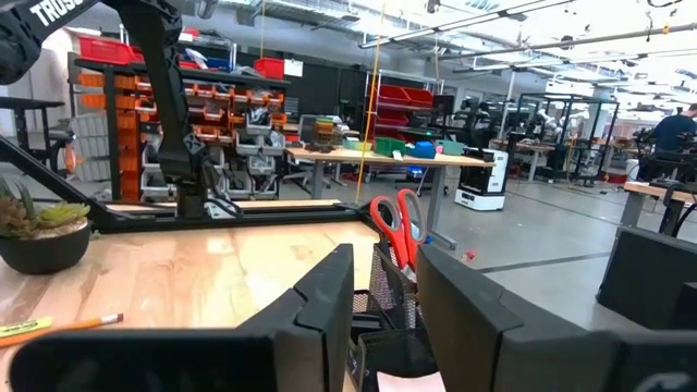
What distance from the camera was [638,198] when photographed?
2.198 meters

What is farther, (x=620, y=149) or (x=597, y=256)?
(x=620, y=149)

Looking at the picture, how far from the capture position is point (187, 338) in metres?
0.035

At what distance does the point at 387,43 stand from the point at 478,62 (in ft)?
5.015

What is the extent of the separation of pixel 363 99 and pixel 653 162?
3514mm

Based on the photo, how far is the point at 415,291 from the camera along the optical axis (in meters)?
0.378

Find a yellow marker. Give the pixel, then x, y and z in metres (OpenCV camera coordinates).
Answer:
(22, 328), at (-0.338, 0.135, 0.358)

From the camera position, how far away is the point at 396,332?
0.354 meters

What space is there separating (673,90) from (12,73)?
7.595m

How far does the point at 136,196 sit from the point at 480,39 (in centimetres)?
539.7

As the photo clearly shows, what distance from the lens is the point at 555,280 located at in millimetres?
2680

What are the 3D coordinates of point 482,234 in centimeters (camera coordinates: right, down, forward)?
(134.9, 38.2, 355.6)

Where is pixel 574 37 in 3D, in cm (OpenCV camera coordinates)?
(340.5, -242.3, 526.6)

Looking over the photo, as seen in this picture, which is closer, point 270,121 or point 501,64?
point 270,121

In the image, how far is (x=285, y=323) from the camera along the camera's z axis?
6.0 cm

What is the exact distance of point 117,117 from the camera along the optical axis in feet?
7.139

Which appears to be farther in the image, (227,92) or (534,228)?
(534,228)

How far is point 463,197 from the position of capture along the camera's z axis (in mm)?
4593
